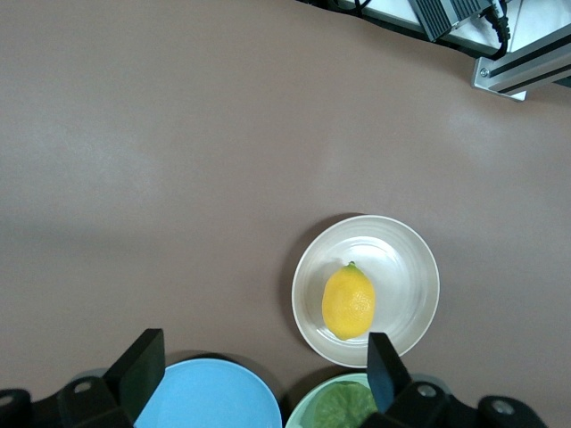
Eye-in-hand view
Input: Which of right or left would make the claim 'the lemon isn't on the gripper's ___' a lie, judging by the camera view?
Output: Right.
Input: If someone crossed the lemon over to the gripper's opposite side, would it move left or right as seen by the camera?
Output: Left.
Input: If the robot shifts sideways to the camera's left, does it go away from or toward the plate at (387, 250)?
Output: Away from.
